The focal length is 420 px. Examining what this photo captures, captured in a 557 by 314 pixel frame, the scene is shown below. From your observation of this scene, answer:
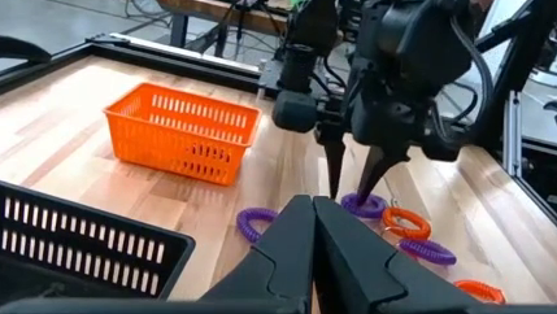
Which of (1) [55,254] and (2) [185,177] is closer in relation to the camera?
(1) [55,254]

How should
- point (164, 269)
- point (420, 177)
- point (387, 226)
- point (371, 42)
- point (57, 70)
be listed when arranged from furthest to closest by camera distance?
point (57, 70) > point (420, 177) > point (387, 226) > point (371, 42) > point (164, 269)

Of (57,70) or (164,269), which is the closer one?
(164,269)

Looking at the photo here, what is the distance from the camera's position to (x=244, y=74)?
0.79 m

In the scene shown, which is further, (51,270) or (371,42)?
(371,42)

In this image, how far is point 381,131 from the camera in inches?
14.47

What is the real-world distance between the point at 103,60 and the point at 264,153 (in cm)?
38.0

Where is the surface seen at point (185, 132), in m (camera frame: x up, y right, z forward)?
(0.024, -0.092, 0.417)

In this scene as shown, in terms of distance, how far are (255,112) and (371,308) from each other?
0.46 meters

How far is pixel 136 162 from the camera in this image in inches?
17.69

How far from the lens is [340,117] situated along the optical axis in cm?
42.9

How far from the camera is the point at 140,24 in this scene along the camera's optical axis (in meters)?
3.69

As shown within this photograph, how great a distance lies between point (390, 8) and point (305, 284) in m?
0.34

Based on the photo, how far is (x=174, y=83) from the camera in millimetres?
712

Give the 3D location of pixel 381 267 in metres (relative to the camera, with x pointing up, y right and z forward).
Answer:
(-0.018, 0.017, 0.069)

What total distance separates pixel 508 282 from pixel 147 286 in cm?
33.5

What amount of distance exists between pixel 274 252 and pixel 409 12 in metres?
0.31

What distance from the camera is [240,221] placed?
1.288ft

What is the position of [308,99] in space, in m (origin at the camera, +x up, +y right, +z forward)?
(0.059, 0.030, 0.426)

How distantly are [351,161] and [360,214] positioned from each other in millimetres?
141

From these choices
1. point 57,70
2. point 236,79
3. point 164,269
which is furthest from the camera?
point 236,79

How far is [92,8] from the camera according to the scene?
3947 millimetres

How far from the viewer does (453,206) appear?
53.0 centimetres
